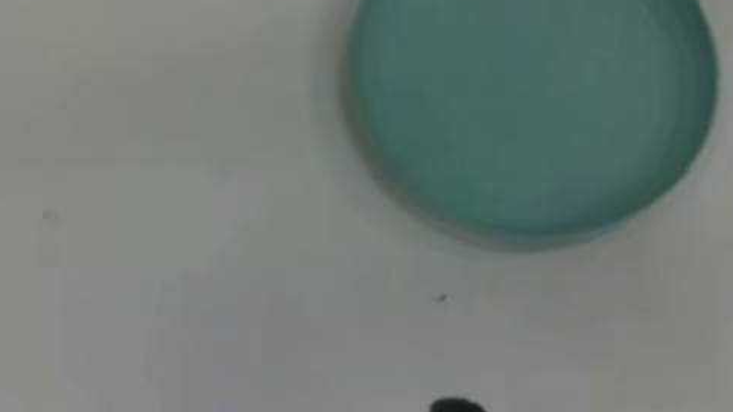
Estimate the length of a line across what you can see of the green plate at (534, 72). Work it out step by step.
Physical span ≈ 20.3 cm
Edge pixels: (350, 68), (717, 68)
Apparent span = 717 - 350 = 367 px
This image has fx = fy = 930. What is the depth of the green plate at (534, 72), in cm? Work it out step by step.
Depth = focal length * physical span / apparent span = 930 * 20.3 / 367 = 51.4 cm
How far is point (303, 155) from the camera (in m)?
0.51
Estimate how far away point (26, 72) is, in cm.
51.0
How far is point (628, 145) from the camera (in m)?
0.51
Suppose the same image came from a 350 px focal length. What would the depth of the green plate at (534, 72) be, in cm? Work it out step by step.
Depth = focal length * physical span / apparent span = 350 * 20.3 / 367 = 19.4 cm
